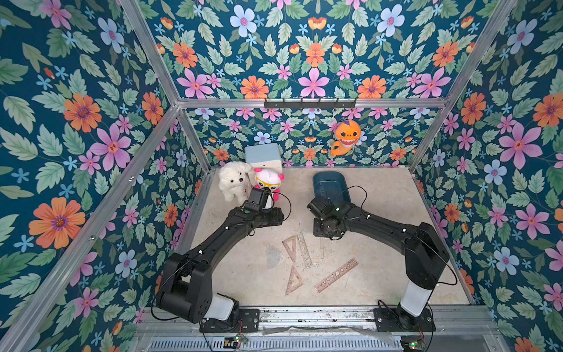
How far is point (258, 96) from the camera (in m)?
0.948
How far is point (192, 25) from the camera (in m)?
0.742
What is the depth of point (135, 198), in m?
0.751
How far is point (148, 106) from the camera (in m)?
0.808
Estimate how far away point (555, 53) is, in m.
0.574
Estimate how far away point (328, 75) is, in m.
0.872
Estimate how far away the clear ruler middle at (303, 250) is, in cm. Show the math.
Opposite edges: (298, 234), (308, 267)
Actual size ≈ 14.6 cm
Size in pixels = √((308 - 298)² + (267 - 234)²) = 34 px
Focal length ≈ 210 px
Depth = focal length · actual size / size in pixels = 210 · 14.6 / 34 = 90.2 cm
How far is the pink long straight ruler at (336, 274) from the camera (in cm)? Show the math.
Opposite edges: (316, 289), (356, 260)
Actual size ≈ 20.5 cm
Size in pixels = √((356 - 316)² + (289 - 260)²) = 49 px
Depth = focal length · actual size / size in pixels = 210 · 20.5 / 49 = 87.9 cm
